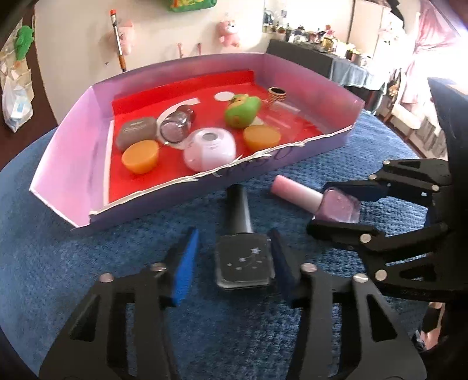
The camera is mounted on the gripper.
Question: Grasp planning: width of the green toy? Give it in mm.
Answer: 35

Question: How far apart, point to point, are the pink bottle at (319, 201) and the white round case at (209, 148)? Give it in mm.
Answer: 96

